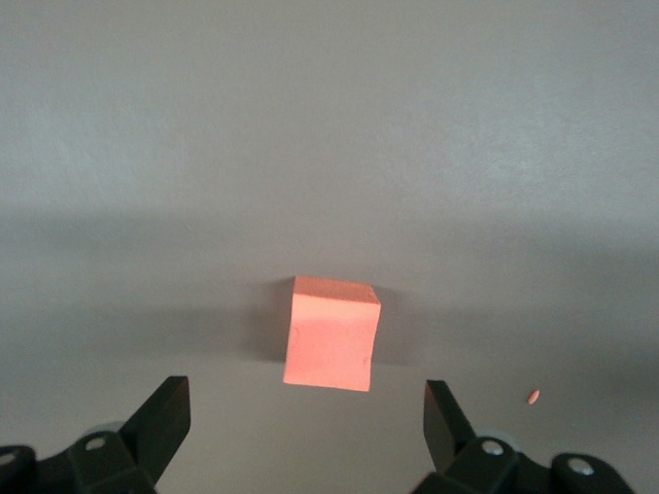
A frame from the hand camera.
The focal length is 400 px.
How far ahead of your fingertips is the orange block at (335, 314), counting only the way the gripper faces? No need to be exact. 10 cm
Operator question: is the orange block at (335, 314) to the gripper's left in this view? no
